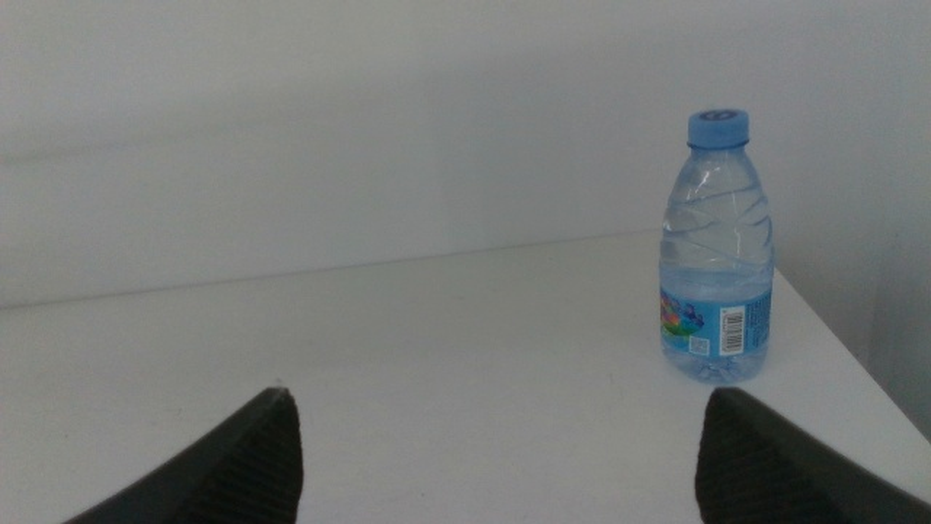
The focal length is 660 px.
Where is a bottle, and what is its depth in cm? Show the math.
Pixel: (716, 248)
Opposite edges: (716, 109), (716, 382)
Apparent span = 382 - 109 = 273 px
Actual span ≈ 16.4 cm
Depth = focal length × actual span / apparent span = 660 × 16.4 / 273 = 39.6 cm
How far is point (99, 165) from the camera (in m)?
0.635
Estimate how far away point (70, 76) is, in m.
0.599
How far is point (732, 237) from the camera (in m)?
0.375
